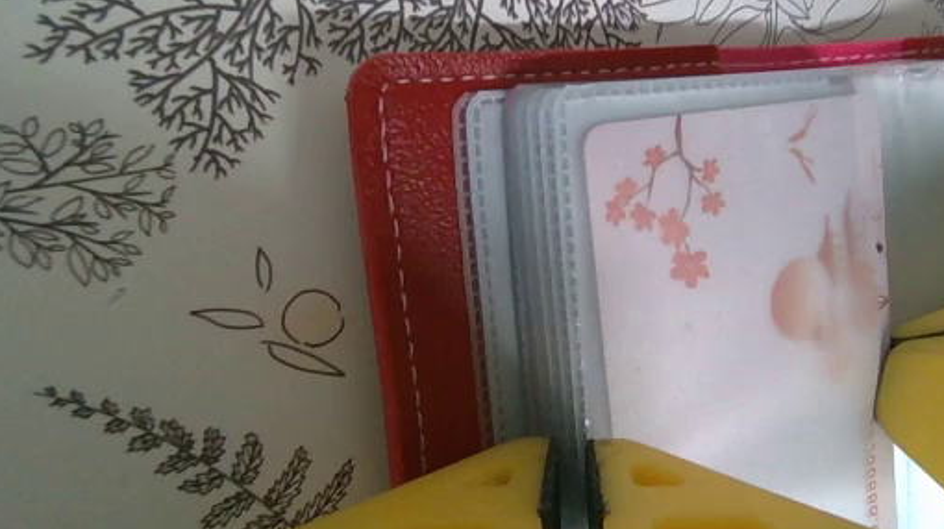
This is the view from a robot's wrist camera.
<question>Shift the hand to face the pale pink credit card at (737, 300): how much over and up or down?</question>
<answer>Approximately 2.3 centimeters to the right and 1.7 centimeters up.</answer>
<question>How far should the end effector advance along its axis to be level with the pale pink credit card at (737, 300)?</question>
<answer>1.5 centimeters from the fingertips.</answer>
